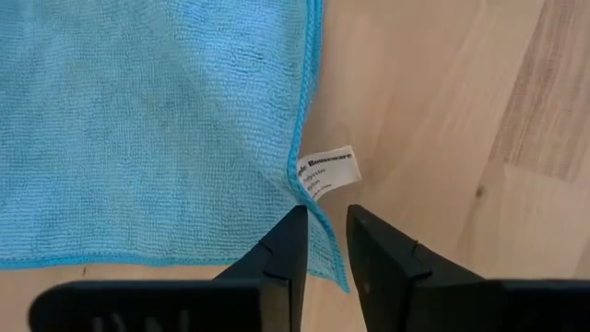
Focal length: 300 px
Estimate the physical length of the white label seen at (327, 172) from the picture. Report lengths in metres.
0.028 metres
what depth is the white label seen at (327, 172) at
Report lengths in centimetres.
13.5 centimetres
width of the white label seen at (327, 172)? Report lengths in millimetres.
18 millimetres
